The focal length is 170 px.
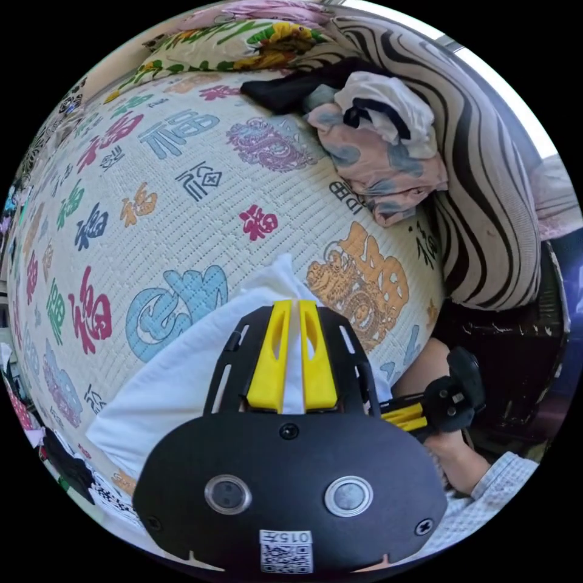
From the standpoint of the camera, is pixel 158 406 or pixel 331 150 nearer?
pixel 158 406

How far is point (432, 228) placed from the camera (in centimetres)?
33.8

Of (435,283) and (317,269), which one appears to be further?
(435,283)

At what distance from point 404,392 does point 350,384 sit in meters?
0.34

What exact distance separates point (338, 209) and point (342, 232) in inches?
1.69

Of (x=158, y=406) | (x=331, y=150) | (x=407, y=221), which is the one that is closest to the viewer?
(x=158, y=406)

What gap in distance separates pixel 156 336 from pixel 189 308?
0.187 feet

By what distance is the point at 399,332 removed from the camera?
26.9 cm

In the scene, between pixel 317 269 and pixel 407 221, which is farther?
pixel 407 221

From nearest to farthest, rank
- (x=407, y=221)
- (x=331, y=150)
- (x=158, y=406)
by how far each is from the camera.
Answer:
(x=158, y=406), (x=331, y=150), (x=407, y=221)

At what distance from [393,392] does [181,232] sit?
47.3cm

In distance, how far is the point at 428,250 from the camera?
1.046 feet

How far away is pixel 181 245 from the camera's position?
17.9 centimetres

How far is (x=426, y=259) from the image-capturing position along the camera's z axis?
0.31m

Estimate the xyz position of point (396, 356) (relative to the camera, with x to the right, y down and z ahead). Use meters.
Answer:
(0.184, 0.107, 0.267)

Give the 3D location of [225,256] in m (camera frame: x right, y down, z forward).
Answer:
(-0.084, -0.050, 0.195)

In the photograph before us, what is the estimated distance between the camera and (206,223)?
0.19 m

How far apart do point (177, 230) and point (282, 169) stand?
0.591 feet

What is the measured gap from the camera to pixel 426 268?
308 mm

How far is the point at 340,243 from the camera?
0.806 feet

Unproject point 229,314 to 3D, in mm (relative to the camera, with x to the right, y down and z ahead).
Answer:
(-71, 18, 180)

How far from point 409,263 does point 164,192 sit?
43.6 cm

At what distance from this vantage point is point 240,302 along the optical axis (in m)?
0.18
